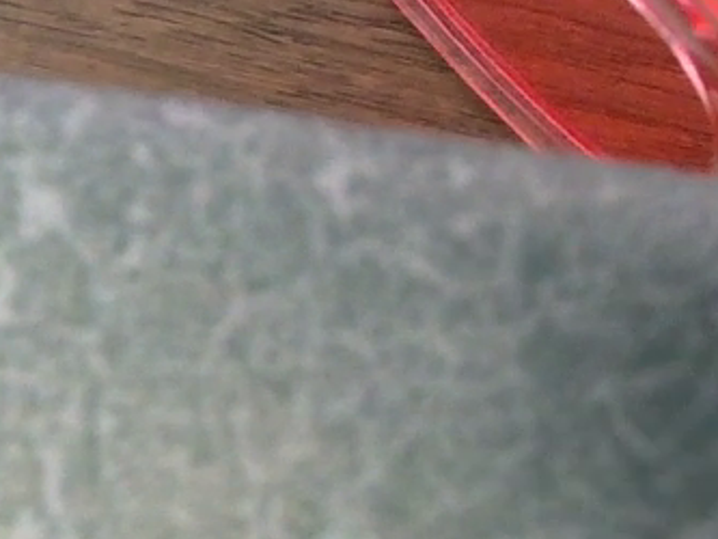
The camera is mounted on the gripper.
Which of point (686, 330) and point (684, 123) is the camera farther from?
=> point (684, 123)
